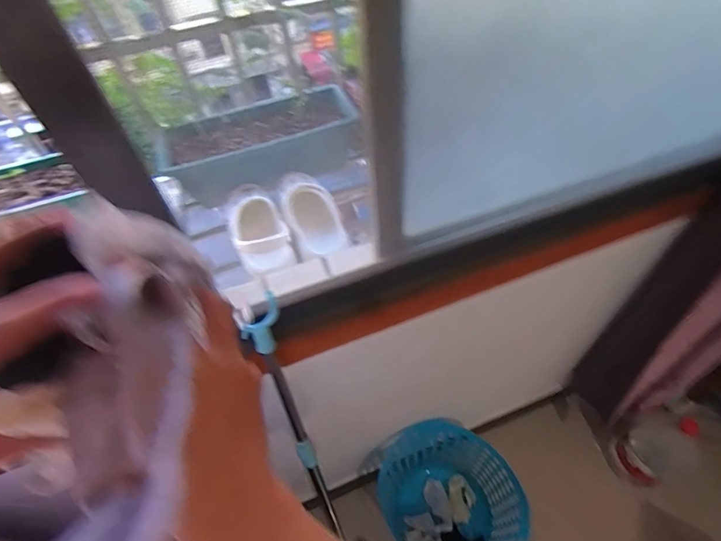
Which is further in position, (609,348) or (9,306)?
(609,348)

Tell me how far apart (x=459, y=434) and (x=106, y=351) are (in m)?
1.195

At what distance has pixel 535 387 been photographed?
1.300 meters

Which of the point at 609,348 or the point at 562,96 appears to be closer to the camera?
the point at 562,96

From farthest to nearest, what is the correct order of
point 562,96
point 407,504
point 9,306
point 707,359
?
point 407,504 → point 707,359 → point 562,96 → point 9,306

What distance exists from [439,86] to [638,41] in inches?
10.76

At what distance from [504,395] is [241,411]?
1267 millimetres

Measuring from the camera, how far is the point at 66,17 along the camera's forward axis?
0.702 metres

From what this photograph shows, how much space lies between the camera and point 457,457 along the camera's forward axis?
1.317 m

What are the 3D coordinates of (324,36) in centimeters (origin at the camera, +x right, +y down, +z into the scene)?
(-8.0, -52.6, 92.2)

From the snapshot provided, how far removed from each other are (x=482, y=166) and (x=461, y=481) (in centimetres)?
115.8

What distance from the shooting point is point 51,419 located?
194 millimetres

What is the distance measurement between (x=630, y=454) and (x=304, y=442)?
3.755 ft

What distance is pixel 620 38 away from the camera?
0.492 m

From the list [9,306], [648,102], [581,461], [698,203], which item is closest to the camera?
[9,306]

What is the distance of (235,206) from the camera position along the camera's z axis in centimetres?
82.7

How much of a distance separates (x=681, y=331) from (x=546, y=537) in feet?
3.442

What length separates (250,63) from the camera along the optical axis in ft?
2.904

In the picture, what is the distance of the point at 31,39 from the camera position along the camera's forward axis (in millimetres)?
285

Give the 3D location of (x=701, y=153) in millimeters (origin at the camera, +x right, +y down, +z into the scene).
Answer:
(558, -191, 667)

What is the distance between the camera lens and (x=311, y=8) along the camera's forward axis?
87.6cm

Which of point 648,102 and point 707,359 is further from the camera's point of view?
point 707,359

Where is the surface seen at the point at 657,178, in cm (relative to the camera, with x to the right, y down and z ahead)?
(47.3, -14.7, 65.0)
